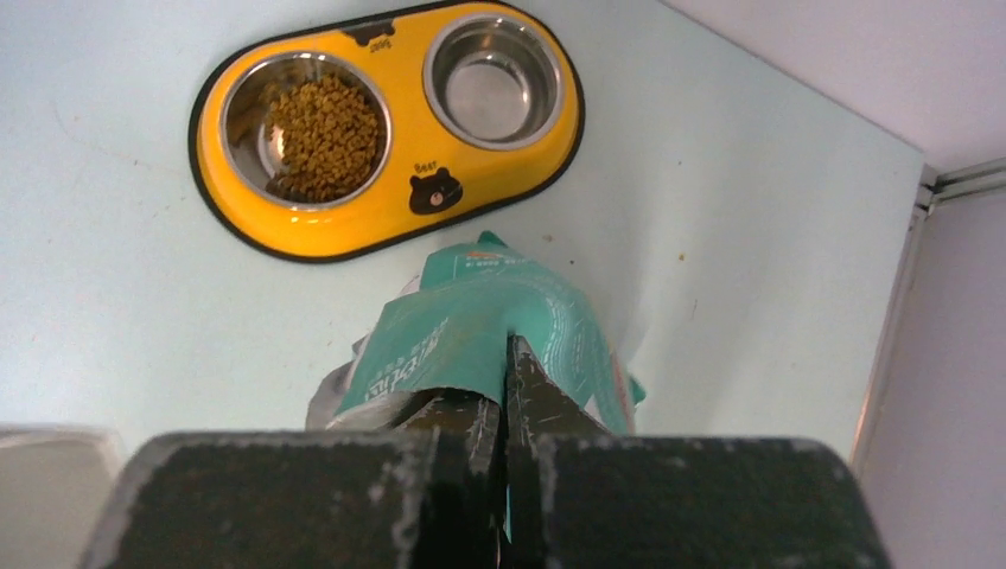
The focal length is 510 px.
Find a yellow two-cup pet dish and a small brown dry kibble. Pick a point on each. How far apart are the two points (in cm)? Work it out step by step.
Yellow two-cup pet dish: at (392, 225), depth ≈ 46.6 cm
Small brown dry kibble: at (323, 136), depth ≈ 45.1 cm
Gap across the image ≈ 9.7 cm
Depth gap = 46.6 − 45.1 = 1.5 cm
Distance = √(gap across the image² + depth gap²) = √(9.7² + 1.5²) = 9.8 cm
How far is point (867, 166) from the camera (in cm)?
62.4
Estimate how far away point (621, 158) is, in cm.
54.7
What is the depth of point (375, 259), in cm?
47.9
